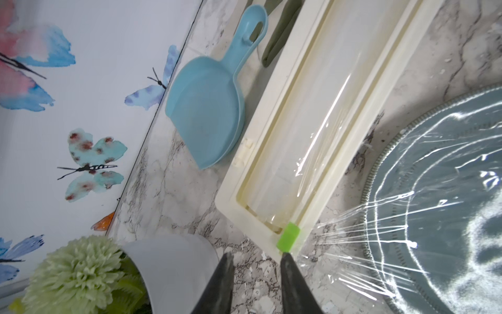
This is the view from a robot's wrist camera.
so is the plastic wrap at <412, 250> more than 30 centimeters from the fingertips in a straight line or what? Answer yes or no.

No.

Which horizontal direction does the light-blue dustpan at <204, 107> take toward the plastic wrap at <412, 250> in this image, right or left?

Right.

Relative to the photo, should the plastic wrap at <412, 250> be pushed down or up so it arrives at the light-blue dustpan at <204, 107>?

Up.

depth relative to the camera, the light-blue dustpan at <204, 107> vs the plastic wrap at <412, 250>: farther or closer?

Farther.

